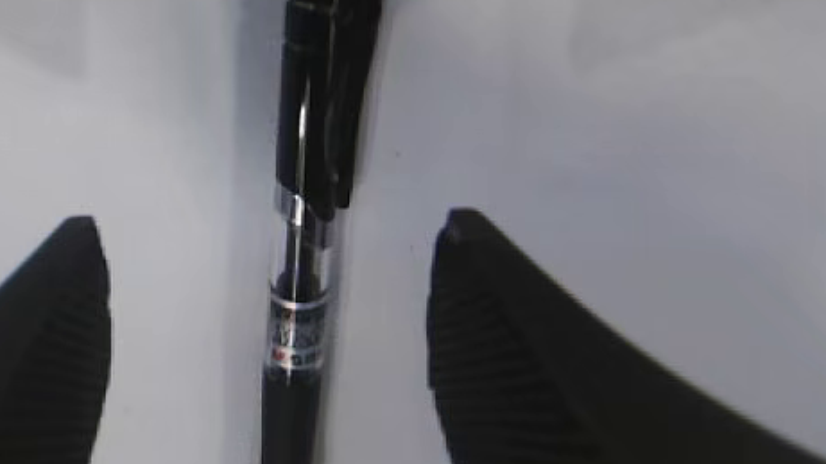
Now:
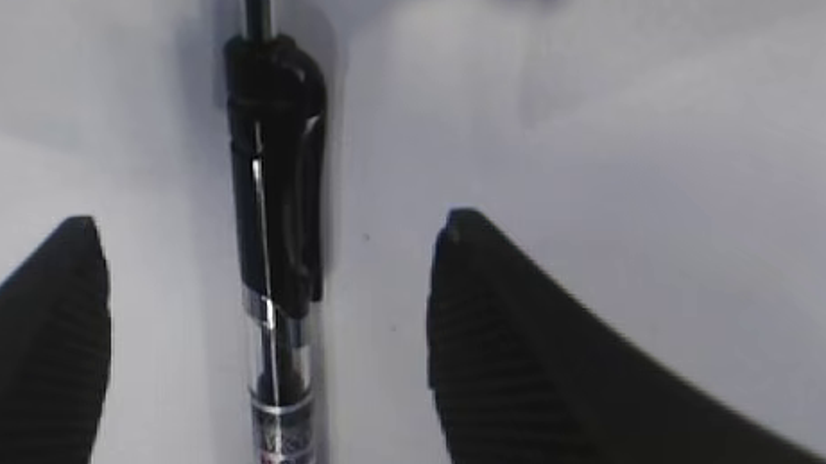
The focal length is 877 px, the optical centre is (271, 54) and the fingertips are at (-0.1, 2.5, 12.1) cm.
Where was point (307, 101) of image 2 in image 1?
[362, 14]
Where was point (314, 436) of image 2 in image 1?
[325, 336]
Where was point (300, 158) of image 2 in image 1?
[347, 68]
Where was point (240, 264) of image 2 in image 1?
[277, 161]
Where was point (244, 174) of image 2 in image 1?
[292, 76]
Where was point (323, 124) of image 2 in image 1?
[374, 38]
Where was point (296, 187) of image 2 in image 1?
[340, 95]
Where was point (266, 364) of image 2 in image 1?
[288, 260]
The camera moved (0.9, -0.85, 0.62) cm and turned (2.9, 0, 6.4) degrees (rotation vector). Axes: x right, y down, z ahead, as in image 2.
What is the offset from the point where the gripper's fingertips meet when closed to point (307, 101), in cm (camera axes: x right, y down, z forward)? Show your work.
Match in image 1: (362, 14)
Lens distortion: small
Without the rotation = (362, 14) rotated by (-2.9, 0, -6.4) degrees = (359, 48)
Parallax in y = 48 - 101 = -53 px
Pixels from centre = 48 - 54 = -6 px
Depth = (focal length × move down - pixels from centre × move ahead) / parallax = (877 × (-0.85) - (-6) × 0.62) / (-53) = (-745.45 - (-3.72)) / (-53) = -741.73 / (-53) = 14.0 cm
Right of the camera = (x - centre x) × depth / focal length = (307 - 271) × 14.0 / 877 = 0.6 cm
Down from the camera = (y - centre y) × depth / focal length = (101 - 54) × 14.0 / 877 = 0.8 cm
From the fingertips = (right, down, depth) - fingertips = (0.6, 0.8, 14.0) - (-0.1, 2.5, 12.1) = (0.7, -1.7, 1.9) cm
Is that point where the fingertips would close? no
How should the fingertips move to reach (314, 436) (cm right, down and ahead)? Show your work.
Match in image 1: (325, 336)
Lens distortion: small
Without the rotation = (325, 336) rotated by (-2.9, 0, -6.4) degrees = (360, 378)
Parallax in y = 378 - 436 = -58 px
Pixels from centre = 378 - 54 = 324 px
Depth = (focal length × move down - pixels from centre × move ahead) / parallax = (877 × (-0.85) - 324 × 0.62) / (-58) = (-745.45 - 200.88) / (-58) = -946.33 / (-58) = 16.3 cm
Right of the camera = (x - centre x) × depth / focal length = (314 - 271) × 16.3 / 877 = 0.8 cm
Down from the camera = (y - centre y) × depth / focal length = (436 - 54) × 16.3 / 877 = 7.1 cm
From the fingertips = (right, down, depth) - fingertips = (0.8, 7.1, 16.3) - (-0.1, 2.5, 12.1) = (0.9, 4.6, 4.2) cm
Is that point where the fingertips would close? no
